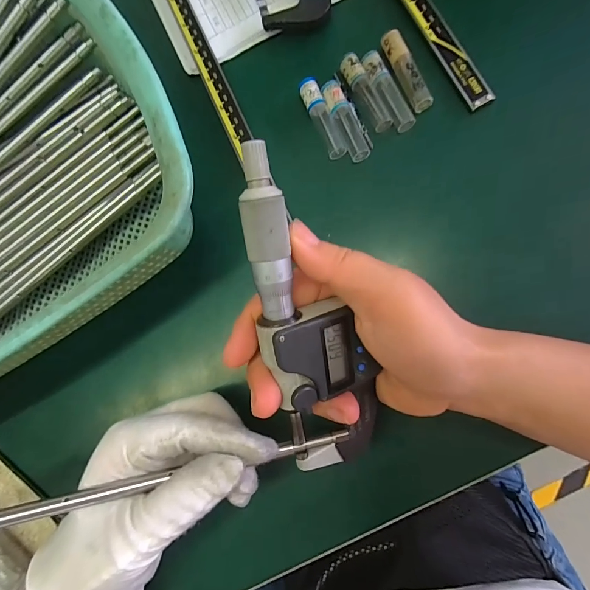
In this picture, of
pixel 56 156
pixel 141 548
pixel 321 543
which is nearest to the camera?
pixel 141 548

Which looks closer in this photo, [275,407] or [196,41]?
[275,407]

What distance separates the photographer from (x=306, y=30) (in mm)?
260

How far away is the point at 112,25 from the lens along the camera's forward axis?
0.185m

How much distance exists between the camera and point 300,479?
0.756 feet

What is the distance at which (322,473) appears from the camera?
0.231 metres

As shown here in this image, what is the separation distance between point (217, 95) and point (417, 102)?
140 mm

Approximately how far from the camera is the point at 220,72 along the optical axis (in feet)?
0.829

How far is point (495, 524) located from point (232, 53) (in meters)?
0.441

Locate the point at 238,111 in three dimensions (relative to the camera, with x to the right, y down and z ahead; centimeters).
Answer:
(-4.1, -13.2, 24.9)

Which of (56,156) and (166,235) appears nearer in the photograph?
(166,235)

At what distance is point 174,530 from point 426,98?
0.915 ft

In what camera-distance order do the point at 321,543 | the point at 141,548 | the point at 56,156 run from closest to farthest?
1. the point at 141,548
2. the point at 321,543
3. the point at 56,156

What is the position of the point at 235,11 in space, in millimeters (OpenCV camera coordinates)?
(-45, -214, 260)

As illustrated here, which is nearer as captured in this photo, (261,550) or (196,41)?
(261,550)

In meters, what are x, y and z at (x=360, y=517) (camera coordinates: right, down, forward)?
(0.041, 0.140, 0.216)

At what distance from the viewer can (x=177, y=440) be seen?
165 mm

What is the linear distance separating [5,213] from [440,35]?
328 millimetres

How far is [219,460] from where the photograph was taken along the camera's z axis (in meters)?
0.158

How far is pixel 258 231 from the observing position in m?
0.137

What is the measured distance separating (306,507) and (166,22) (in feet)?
1.200

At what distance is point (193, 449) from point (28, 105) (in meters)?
0.253

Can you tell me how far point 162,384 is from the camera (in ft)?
0.826
